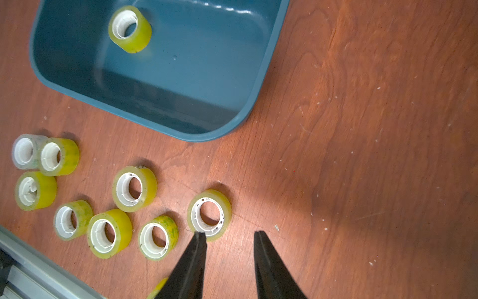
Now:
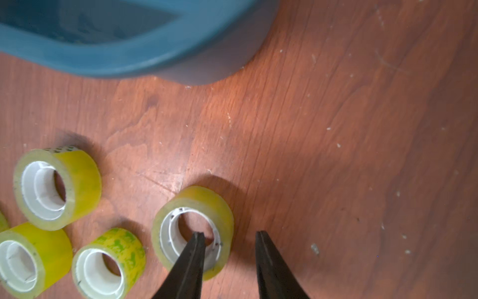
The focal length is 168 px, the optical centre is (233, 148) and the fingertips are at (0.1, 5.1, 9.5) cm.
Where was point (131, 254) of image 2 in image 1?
[172, 229]
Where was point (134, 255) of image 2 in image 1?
[173, 230]
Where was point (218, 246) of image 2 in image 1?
[221, 222]
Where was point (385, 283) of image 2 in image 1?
[316, 248]
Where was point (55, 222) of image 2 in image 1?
[133, 207]
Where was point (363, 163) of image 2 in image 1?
[298, 178]
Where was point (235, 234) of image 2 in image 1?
[231, 216]
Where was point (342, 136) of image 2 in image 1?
[287, 164]
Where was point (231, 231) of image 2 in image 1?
[229, 214]
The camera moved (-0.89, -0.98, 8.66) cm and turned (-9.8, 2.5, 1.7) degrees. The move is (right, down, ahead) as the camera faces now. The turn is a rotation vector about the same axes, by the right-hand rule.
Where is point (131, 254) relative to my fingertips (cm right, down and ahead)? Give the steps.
In image 1: (172, 229)
Lens distortion: small
Corrected for the turn = (172, 229) rotated by (9.8, -2.5, -1.7) degrees = (170, 199)
Parallax in y = 199 - 254 = -55 px
Pixels from centre = 199 - 148 = 51 px
Depth = (focal length * move down - pixels from centre * move ahead) / parallax = (168 * (-0.98) - 51 * 8.66) / (-55) = (-164.64 - 441.66) / (-55) = -606.3 / (-55) = 11.0 cm
Right of the camera ~ -6.7 cm
Down from the camera ~ 6.5 cm
Offset = (right, down, depth) - fingertips = (-6.7, 6.5, 11.0) - (0.1, 5.1, 9.5) = (-6.8, 1.4, 1.5) cm
Between the fingers? no
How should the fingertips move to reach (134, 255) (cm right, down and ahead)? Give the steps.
In image 1: (173, 230)
Lens distortion: small
Corrected for the turn = (173, 230) rotated by (9.8, -2.5, -1.7) degrees = (171, 200)
Parallax in y = 200 - 255 = -55 px
Pixels from centre = 200 - 148 = 52 px
Depth = (focal length * move down - pixels from centre * move ahead) / parallax = (168 * (-0.98) - 52 * 8.66) / (-55) = (-164.64 - 450.32) / (-55) = -614.96 / (-55) = 11.2 cm
Right of the camera ~ -6.6 cm
Down from the camera ~ 6.7 cm
Offset = (right, down, depth) - fingertips = (-6.6, 6.7, 11.2) - (0.1, 5.1, 9.5) = (-6.7, 1.6, 1.7) cm
Between the fingers? no
